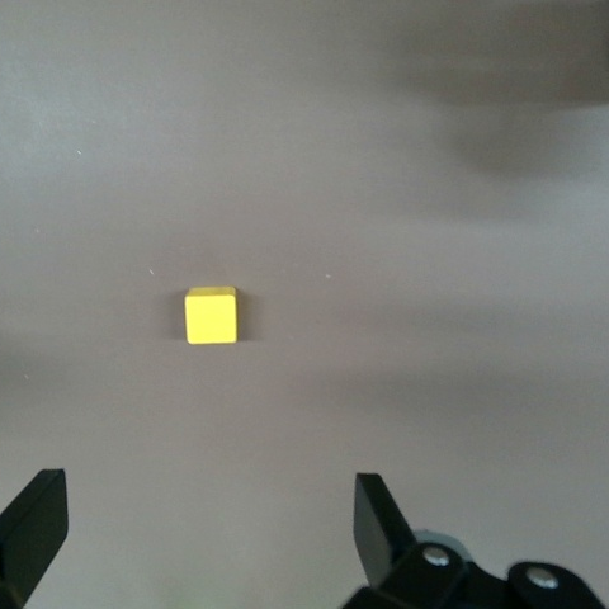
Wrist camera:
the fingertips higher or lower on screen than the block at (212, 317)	lower
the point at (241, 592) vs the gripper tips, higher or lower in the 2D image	lower
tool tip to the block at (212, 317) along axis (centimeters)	33.1
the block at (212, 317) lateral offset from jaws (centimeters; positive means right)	-2.2
